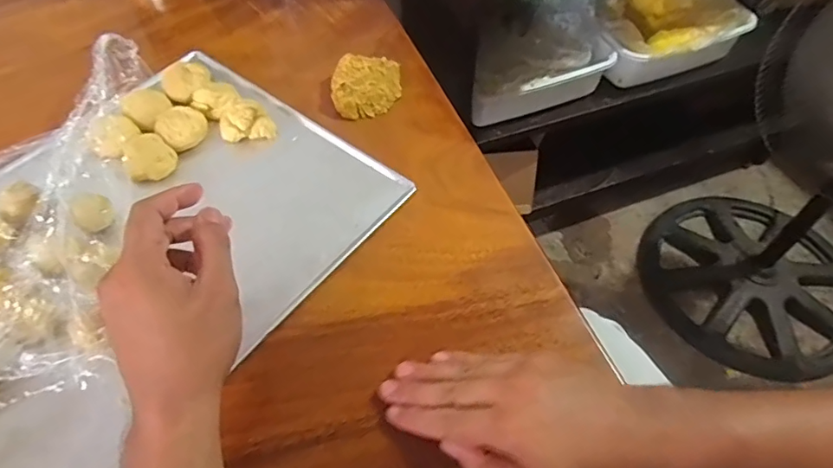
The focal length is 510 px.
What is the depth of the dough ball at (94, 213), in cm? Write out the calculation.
Edge pixels: (70, 213), (115, 213)
Physical size ~ 3.8 cm
Apparent size = 115 - 70 = 45 px
Distance from the camera = focal length * physical size / apparent size = 510 * 3.8 / 45 = 43.1 cm
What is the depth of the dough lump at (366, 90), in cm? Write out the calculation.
Edge pixels: (330, 88), (402, 88)
Physical size ~ 7.7 cm
Apparent size = 402 - 330 = 72 px
Distance from the camera = focal length * physical size / apparent size = 510 * 7.7 / 72 = 54.5 cm
